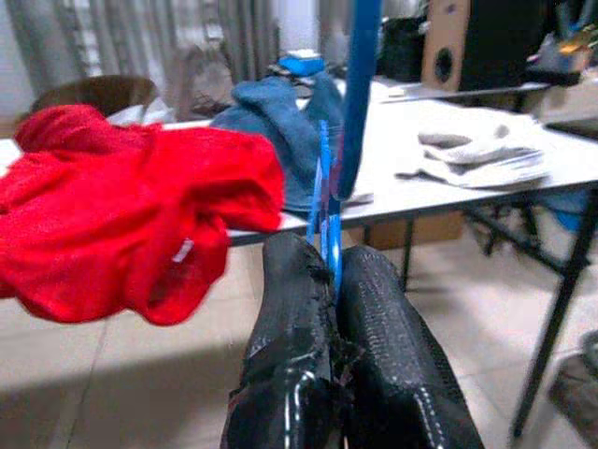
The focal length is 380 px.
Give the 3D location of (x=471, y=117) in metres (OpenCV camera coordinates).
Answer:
(0.297, -0.182, 0.639)

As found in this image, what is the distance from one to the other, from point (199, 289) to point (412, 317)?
0.413m

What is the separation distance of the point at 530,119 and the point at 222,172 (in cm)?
52.1

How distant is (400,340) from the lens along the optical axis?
6.2cm

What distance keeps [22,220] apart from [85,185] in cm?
8.7

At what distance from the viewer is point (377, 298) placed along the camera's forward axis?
0.072 metres

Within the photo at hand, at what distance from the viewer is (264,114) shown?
58.8 centimetres

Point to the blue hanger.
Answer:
[359, 94]

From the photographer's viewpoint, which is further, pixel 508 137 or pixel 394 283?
pixel 508 137

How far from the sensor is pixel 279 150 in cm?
55.8

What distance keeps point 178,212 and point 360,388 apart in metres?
0.401

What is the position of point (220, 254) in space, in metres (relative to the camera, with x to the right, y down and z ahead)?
(-0.094, 0.038, 0.448)

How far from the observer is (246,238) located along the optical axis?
46.0 cm

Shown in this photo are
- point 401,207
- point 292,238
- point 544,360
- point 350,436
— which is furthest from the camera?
point 544,360

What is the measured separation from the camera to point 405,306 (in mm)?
71

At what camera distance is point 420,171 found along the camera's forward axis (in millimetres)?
609

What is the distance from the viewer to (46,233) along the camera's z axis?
0.402 m

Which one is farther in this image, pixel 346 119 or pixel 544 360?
pixel 544 360
